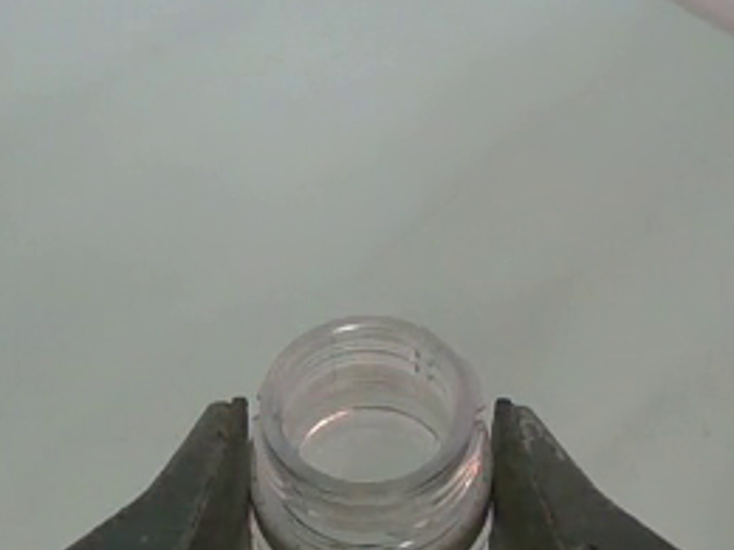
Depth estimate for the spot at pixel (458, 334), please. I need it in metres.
0.466 metres
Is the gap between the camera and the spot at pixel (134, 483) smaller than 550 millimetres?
yes
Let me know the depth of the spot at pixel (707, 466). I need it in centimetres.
43.2 centimetres
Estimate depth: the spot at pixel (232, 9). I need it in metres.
0.596 metres
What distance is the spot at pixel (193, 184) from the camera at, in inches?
20.2 inches
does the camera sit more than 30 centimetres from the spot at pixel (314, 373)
no
